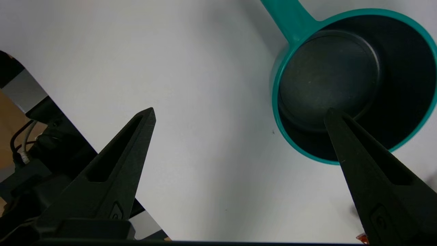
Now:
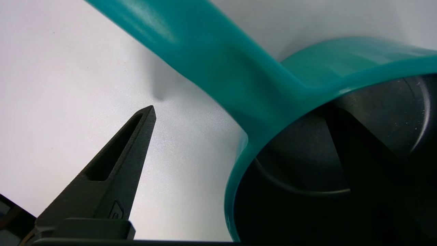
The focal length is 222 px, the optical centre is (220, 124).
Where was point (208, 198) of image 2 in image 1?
[240, 136]
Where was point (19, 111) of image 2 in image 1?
[124, 64]
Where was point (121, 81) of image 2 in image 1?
[200, 46]
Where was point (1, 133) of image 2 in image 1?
[104, 80]
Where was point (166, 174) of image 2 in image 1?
[214, 116]
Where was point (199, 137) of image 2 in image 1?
[242, 87]
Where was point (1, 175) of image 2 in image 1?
[88, 116]
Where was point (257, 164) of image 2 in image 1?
[279, 104]
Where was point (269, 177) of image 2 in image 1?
[286, 112]
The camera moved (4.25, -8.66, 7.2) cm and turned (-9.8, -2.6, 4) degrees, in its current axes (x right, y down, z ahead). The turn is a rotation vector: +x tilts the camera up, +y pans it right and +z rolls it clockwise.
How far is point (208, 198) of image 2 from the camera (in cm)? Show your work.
Match in image 1: (240, 136)
Lens distortion: small
Without the rotation = (240, 136) rotated by (9.8, 2.6, -4) degrees = (250, 96)
Disparity in y = 96 - 198 = -102 px
Pixels from centre = 96 - 124 = -28 px
Depth = (focal length × move down - pixels from centre × move ahead) / disparity = (222 × (-8.66) - (-28) × 7.2) / (-102) = (-1922.52 - (-201.6)) / (-102) = -1720.92 / (-102) = 16.9 cm
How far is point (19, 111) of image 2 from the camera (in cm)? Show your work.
Match in image 1: (124, 64)
Lens distortion: small
Without the rotation = (124, 64) rotated by (9.8, 2.6, -4) degrees = (125, 30)
Disparity in x = 125 - 19 = 106 px
Pixels from centre = 125 - 220 = -95 px
Depth = (focal length × move right - pixels from centre × move ahead) / disparity = (222 × 4.25 - (-95) × 7.2) / 106 = (943.5 - (-684)) / 106 = 1627.5 / 106 = 15.4 cm
